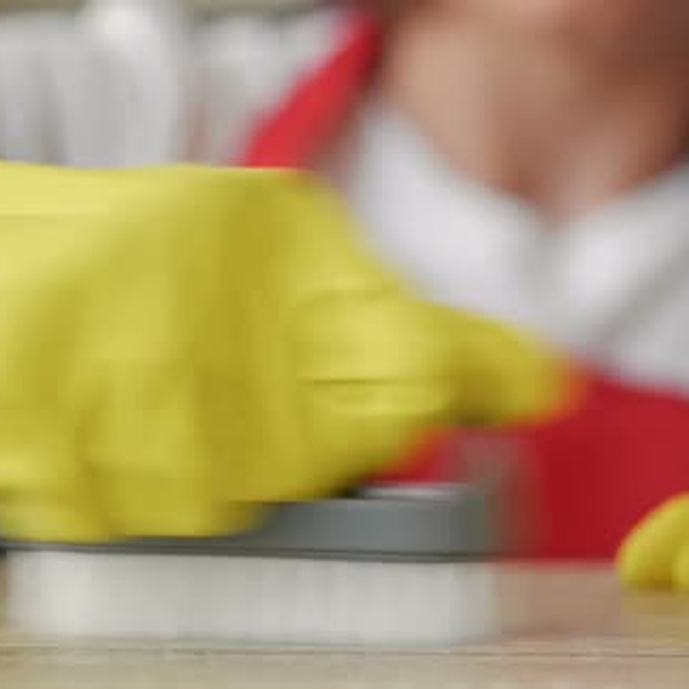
In camera coordinates, the red apron at (615, 414) has a depth of 1.10 metres.
Seen from the camera, the scrub brush at (286, 574) lies at a depth of 0.65 metres.
The front-to-back separation from the point at (438, 502) back to the point at (643, 555) is 0.13 metres.
As for the point at (530, 9) and the point at (331, 18), the farther away is the point at (331, 18).
